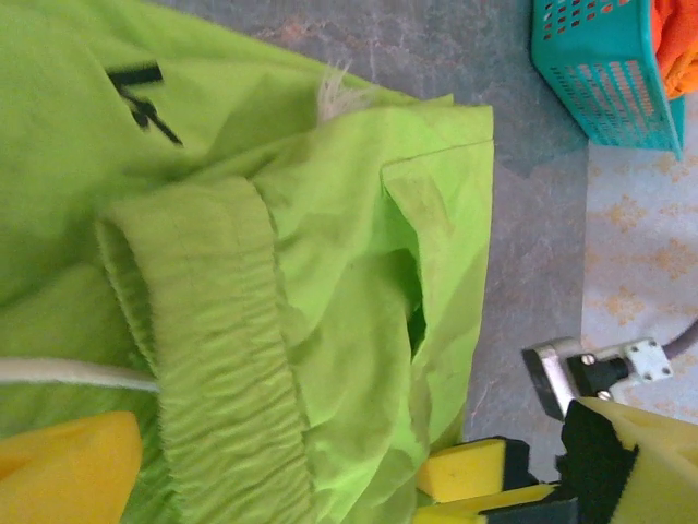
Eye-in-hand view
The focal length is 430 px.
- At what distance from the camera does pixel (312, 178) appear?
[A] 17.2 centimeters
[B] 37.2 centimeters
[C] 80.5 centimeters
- [A]
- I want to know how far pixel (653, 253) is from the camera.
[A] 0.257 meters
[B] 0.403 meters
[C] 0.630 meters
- [C]
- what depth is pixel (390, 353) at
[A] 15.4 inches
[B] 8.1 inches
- [B]
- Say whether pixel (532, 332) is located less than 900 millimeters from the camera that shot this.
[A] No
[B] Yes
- [B]
